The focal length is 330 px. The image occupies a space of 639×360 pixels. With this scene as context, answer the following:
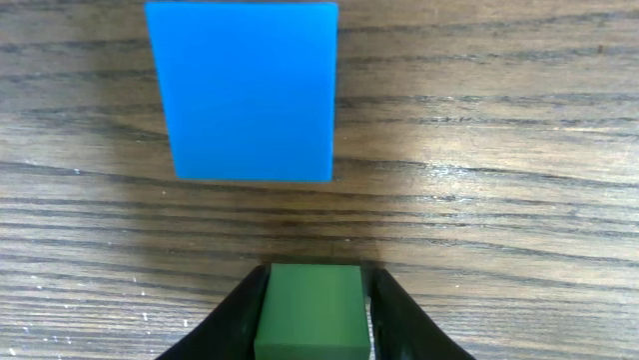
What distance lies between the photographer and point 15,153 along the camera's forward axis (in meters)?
0.08

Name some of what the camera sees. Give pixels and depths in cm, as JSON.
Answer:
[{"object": "green cube", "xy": [312, 320], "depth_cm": 7.5}, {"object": "blue cube", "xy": [245, 90], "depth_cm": 4.6}]

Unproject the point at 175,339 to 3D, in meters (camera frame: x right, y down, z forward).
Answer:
(-0.048, 0.052, 0.109)

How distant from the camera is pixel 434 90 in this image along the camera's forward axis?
74 millimetres

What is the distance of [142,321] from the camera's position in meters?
0.11

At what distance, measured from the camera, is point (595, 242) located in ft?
0.29

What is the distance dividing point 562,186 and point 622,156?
0.01 m

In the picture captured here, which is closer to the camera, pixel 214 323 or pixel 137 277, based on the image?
pixel 214 323

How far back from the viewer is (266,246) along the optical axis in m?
0.09

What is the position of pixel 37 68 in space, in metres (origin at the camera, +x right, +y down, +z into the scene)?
(-0.064, -0.026, 0.074)

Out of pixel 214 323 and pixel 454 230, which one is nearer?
pixel 214 323

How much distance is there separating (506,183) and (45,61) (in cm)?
11.4

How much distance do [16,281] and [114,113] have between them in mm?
67

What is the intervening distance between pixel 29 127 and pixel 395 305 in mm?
97

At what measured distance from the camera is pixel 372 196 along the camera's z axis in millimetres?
86

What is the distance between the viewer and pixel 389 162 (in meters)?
0.08

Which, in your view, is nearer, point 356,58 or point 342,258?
point 356,58

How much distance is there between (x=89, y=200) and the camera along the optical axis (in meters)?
0.09
